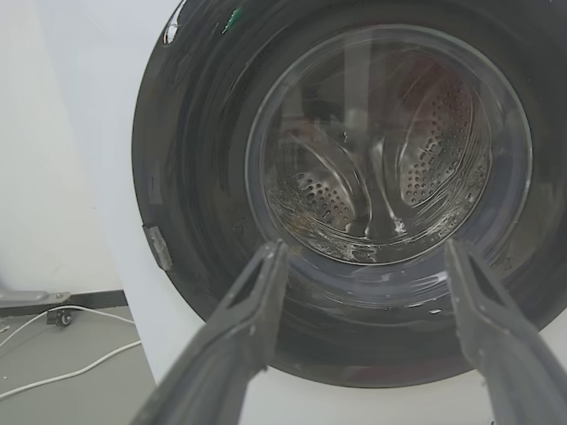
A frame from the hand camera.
Query: i need the depth for point column 28, row 16
Answer in a sentence.
Result: The camera is 94.5 cm from point column 28, row 16.
Query: What's the straight distance from point column 28, row 16 over to point column 564, row 261? Tell me briefly.
Result: Around 109.3 cm, point to point.
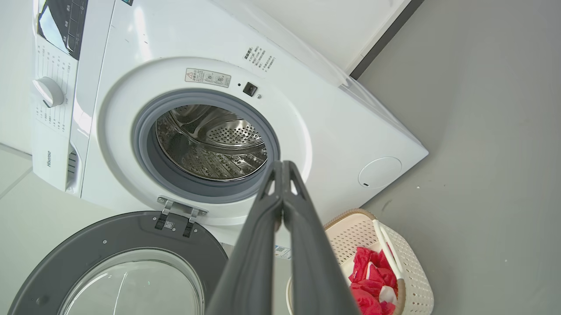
Query: i need the depth for point column 198, row 196
Answer in a sentence.
Result: The camera is 62.0 cm from point column 198, row 196.
Query: What's the straight distance from point column 413, row 120 over to point column 198, row 196? Tell me briefly.
Result: Around 68.7 cm, point to point.
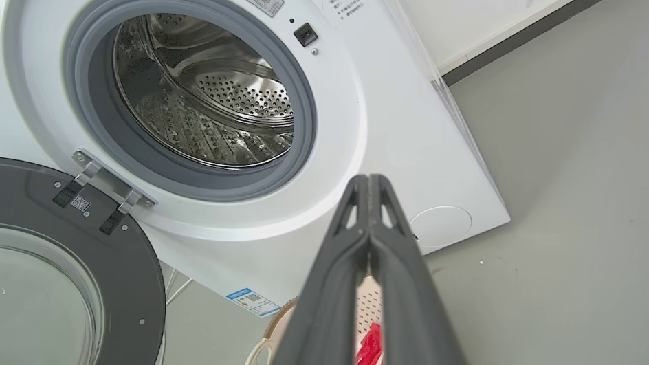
Query: i need the depth for point column 290, row 269
Answer in a sentence.
Result: The camera is 71.4 cm from point column 290, row 269.
Query: What's the straight distance from point column 379, row 122 over to point column 290, row 269? Tell me briefly.
Result: Around 38.9 cm, point to point.
